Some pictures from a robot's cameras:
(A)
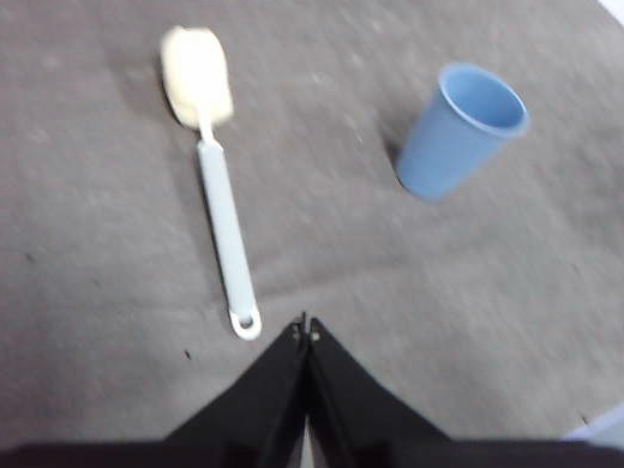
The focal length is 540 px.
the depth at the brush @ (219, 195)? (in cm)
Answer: 41.4cm
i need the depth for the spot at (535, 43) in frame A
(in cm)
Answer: 80.8cm
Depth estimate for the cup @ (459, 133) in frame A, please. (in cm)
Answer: 43.7cm
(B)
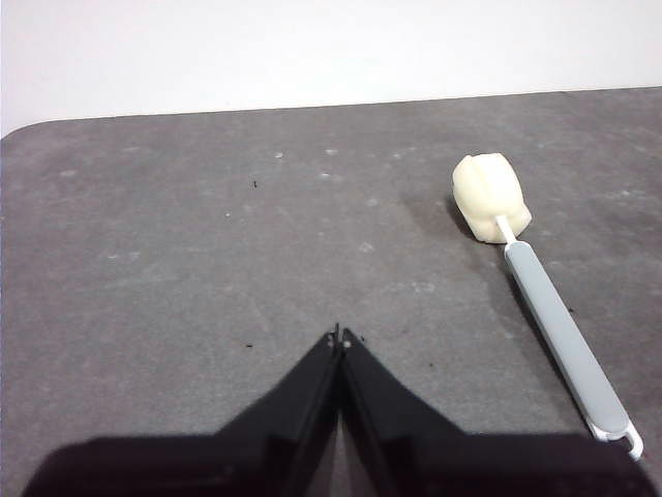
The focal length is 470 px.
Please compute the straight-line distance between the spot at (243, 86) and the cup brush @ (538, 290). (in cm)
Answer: 55.4cm
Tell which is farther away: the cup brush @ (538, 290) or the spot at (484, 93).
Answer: the spot at (484, 93)
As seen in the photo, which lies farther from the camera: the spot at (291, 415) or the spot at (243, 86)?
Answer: the spot at (243, 86)
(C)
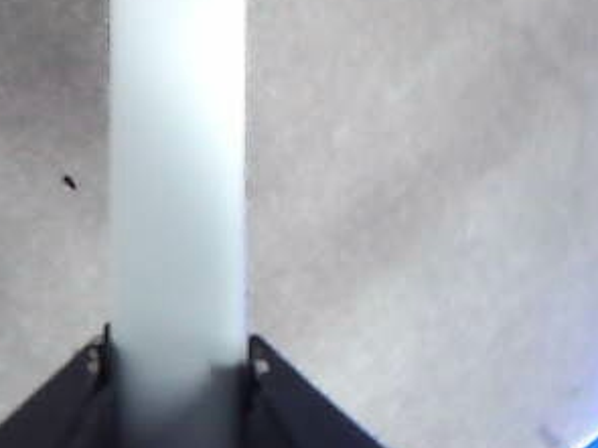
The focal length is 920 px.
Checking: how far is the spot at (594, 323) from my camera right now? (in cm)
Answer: 28.6cm
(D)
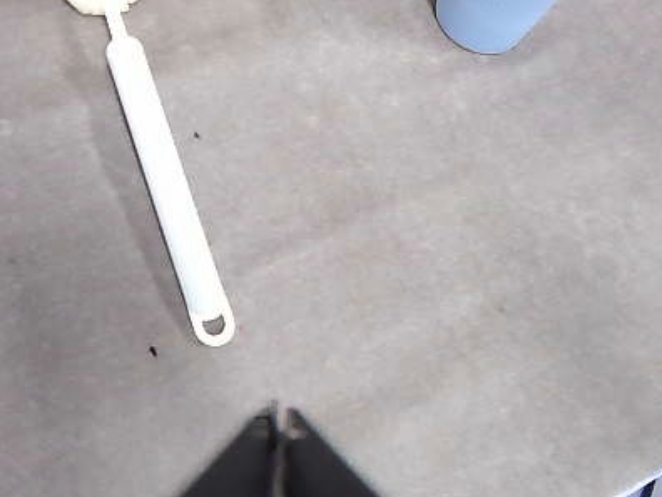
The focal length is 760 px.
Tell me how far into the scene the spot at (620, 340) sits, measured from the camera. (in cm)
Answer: 40.6cm
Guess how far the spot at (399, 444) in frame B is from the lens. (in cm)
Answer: 6.3cm
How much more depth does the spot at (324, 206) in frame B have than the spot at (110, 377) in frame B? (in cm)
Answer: 18.2cm
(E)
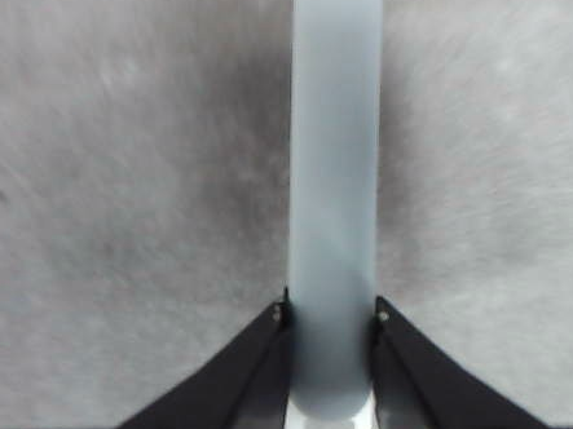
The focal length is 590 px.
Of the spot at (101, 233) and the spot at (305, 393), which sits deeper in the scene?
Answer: the spot at (101, 233)
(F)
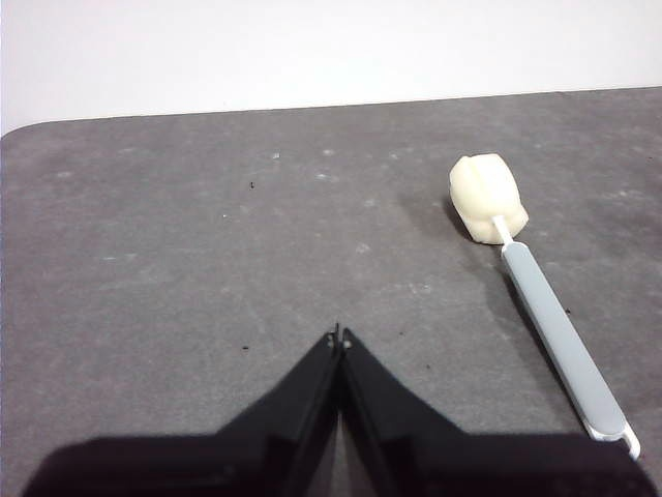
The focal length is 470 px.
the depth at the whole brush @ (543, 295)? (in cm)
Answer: 30.4cm
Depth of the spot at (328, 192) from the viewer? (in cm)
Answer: 48.8cm
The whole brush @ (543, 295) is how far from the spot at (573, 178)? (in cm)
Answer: 26.3cm
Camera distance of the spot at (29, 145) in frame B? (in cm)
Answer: 62.2cm
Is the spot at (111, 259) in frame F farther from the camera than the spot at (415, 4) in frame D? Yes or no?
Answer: no
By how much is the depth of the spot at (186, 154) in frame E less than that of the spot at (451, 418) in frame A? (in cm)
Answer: 15.6cm
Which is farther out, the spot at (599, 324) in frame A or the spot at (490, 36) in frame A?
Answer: the spot at (490, 36) in frame A
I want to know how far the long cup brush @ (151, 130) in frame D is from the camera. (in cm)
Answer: 37.3cm
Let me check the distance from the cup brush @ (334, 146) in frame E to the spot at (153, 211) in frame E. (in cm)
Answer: 14.3cm
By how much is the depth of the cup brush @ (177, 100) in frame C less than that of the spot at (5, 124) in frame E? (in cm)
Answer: 13.6cm
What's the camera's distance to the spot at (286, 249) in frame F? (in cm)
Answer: 39.6cm
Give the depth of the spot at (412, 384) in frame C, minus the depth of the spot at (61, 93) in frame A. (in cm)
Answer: -17.1cm
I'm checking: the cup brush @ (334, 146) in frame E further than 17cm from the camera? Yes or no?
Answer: no
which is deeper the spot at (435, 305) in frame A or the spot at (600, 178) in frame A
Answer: the spot at (600, 178) in frame A
